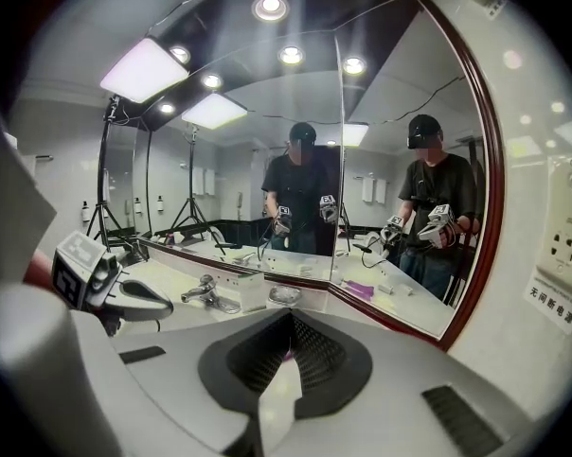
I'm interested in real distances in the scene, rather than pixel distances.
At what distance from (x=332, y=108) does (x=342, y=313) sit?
5.446ft

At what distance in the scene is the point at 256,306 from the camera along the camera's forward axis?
0.472 m

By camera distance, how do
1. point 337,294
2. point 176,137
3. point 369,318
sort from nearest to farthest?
point 369,318, point 337,294, point 176,137

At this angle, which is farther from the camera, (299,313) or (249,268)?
(249,268)

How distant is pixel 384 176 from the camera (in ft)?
6.192

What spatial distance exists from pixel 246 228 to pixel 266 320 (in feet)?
7.230

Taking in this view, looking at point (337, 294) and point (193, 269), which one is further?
point (193, 269)

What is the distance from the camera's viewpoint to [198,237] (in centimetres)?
158.2

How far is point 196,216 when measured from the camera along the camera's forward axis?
1.043 metres

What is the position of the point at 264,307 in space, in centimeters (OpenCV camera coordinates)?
(-8.2, 29.6, 48.5)

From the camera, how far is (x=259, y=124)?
1.596 m

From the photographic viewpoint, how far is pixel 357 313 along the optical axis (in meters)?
0.342

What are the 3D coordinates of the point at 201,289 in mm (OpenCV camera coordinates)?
(-320, 223, 467)

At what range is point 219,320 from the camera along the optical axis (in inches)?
16.31

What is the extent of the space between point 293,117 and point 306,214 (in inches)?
47.76

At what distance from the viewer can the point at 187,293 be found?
1.333 ft

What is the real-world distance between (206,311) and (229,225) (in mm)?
1958

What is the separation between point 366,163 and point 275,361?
247.5cm

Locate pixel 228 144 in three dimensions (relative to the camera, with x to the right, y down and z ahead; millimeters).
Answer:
(-916, -1346, 2031)

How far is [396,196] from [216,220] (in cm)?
289.1

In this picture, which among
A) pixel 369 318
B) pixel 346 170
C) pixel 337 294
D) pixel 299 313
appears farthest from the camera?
pixel 346 170

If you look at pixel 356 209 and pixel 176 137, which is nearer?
pixel 176 137

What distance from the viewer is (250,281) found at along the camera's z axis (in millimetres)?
468
